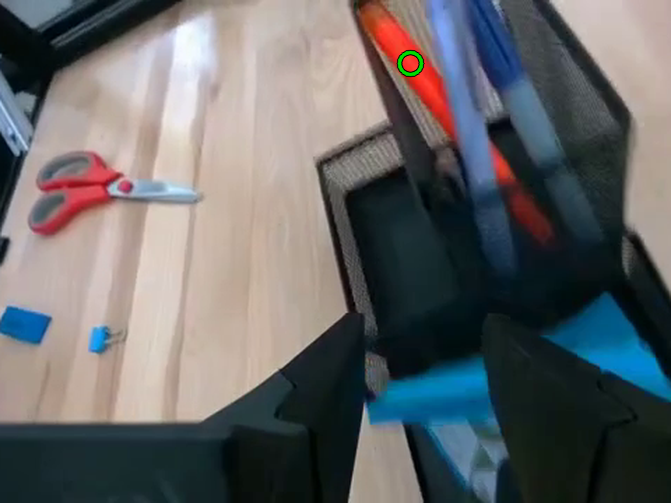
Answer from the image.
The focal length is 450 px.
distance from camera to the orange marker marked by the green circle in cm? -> 15.3
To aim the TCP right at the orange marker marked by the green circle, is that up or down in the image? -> up
